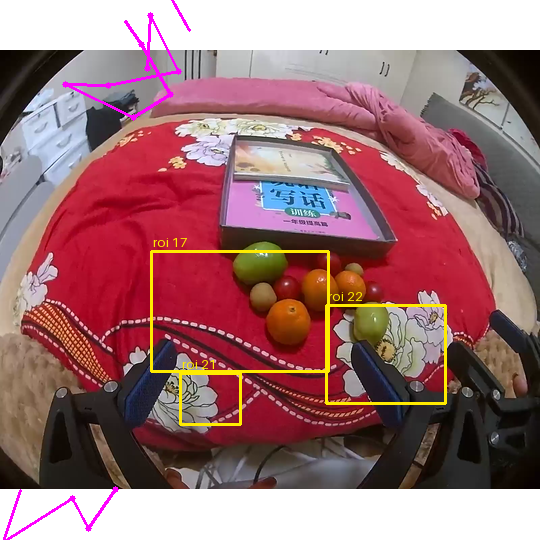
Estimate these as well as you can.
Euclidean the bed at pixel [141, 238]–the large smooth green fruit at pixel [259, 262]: 155 millimeters.
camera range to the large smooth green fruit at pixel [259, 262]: 198 millimeters.
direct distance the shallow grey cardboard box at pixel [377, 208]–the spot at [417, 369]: 235 millimeters.
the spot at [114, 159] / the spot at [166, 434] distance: 520 millimeters.
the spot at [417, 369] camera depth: 187 millimeters.
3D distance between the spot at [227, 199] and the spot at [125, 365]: 235 millimeters.
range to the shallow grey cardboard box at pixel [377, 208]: 272 millimeters.
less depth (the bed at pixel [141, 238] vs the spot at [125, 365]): The spot at [125, 365].
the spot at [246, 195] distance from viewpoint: 287 millimeters.
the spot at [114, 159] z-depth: 316 millimeters.
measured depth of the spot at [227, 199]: 263 millimeters.
